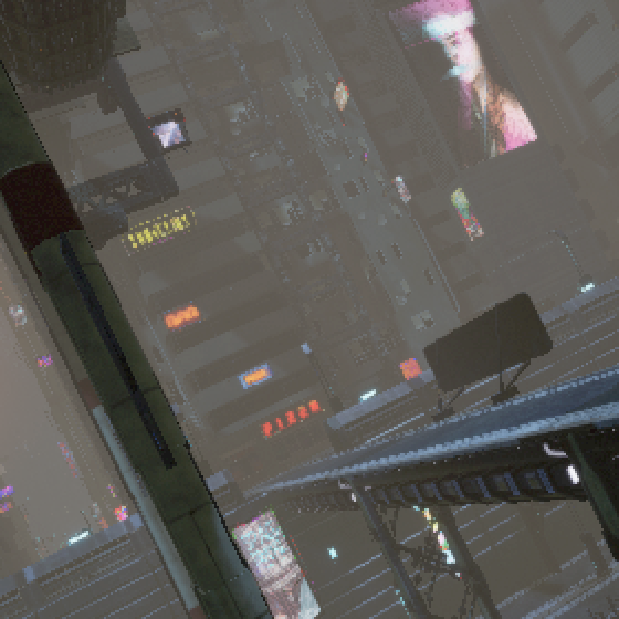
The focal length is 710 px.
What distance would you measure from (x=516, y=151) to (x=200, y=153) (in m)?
26.6

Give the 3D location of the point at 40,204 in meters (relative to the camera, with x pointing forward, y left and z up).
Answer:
(10.30, 3.83, 1.41)

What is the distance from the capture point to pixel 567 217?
6193 cm

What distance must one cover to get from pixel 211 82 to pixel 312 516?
3807 centimetres

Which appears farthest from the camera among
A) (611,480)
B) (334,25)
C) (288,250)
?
(334,25)

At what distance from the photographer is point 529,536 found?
41.0 meters

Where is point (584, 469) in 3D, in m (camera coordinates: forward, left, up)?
(13.45, -5.28, -3.15)

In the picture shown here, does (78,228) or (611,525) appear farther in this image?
(611,525)

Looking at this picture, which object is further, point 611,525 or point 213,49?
point 213,49

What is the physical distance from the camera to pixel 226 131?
57.7 meters

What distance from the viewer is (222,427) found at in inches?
1895

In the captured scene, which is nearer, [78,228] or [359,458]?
[78,228]

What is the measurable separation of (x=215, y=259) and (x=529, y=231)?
87.1 feet

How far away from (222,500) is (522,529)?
18.1 m

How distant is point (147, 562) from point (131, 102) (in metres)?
22.0

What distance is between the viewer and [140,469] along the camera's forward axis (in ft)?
35.6

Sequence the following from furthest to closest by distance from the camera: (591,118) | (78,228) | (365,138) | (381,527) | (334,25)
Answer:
(591,118) → (334,25) → (365,138) → (381,527) → (78,228)

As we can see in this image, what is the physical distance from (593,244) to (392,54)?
903 inches

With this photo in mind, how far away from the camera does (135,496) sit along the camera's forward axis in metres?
24.3

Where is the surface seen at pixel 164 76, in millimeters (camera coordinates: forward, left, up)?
(54635, 10651, 16367)

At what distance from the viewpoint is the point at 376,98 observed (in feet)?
210

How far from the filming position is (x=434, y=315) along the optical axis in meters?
57.9

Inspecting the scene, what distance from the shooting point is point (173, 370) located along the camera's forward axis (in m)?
50.7
